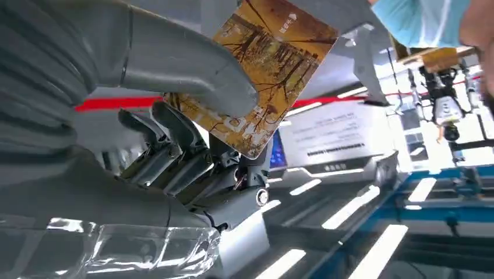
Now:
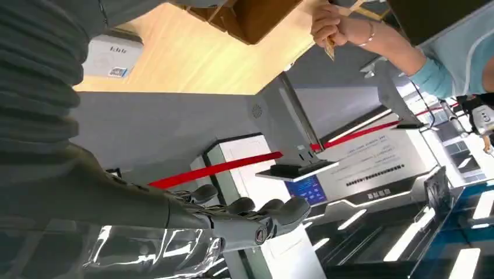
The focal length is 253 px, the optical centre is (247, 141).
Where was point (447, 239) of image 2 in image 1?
[383, 215]
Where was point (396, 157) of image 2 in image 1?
[358, 135]
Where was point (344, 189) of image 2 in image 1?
[305, 158]
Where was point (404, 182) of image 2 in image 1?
[360, 160]
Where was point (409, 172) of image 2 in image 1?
[367, 151]
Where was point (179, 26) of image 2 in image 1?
out of view
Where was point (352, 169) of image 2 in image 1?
[315, 140]
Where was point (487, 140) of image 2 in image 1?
[441, 131]
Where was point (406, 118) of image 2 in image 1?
[374, 94]
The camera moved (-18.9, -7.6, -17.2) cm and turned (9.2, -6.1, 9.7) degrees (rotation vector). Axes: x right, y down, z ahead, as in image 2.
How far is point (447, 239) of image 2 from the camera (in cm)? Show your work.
In image 1: (383, 215)
Lens distortion: small
With the camera's turn undone = (383, 215) rotated by (-9.2, 6.1, -9.7) degrees = (445, 238)
Disparity in x = 445 - 447 = -2 px, too small to triangulate
Depth by eye ≈ 369.7 cm
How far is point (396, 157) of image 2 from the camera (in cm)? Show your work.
In image 1: (358, 135)
Lens distortion: small
With the camera's turn undone = (358, 135) rotated by (-9.2, 6.1, -9.7) degrees = (393, 154)
Disparity in x = 393 - 396 = -3 px, too small to triangulate
Depth by eye ≈ 654.4 cm
